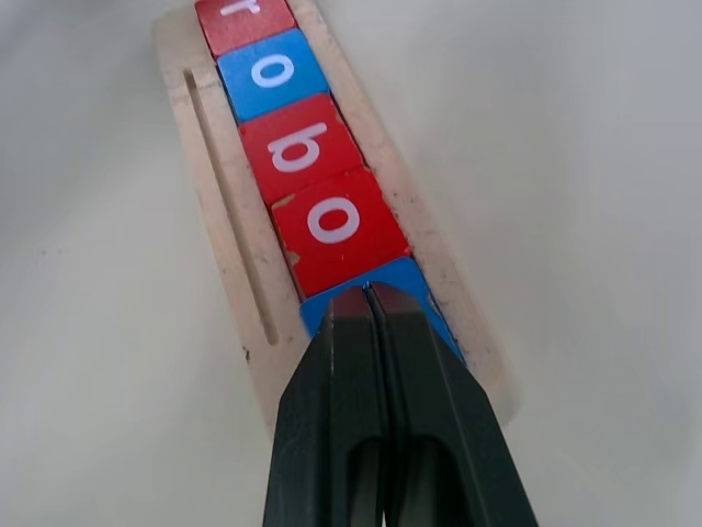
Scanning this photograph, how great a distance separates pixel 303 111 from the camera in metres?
0.144

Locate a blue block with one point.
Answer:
(422, 292)

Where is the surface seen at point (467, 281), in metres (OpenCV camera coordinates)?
(0.034, 0.005, 0.121)

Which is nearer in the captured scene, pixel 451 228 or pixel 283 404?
pixel 283 404

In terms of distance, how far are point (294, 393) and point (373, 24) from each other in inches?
6.02

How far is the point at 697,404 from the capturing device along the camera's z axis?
0.108m

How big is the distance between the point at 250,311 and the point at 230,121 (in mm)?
69

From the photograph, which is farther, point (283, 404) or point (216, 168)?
point (216, 168)

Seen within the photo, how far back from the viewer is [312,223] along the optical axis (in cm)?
12.6

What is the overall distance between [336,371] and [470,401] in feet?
0.067

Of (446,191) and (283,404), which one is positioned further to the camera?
(446,191)

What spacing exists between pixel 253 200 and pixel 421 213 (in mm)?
52

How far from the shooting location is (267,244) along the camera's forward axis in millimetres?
130

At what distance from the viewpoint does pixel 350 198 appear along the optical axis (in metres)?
0.128

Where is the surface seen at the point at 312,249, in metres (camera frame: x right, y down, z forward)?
(-0.009, -0.004, 0.122)

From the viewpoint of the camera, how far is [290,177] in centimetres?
13.4

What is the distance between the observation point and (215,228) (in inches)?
5.37

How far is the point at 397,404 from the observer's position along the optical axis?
6.0cm
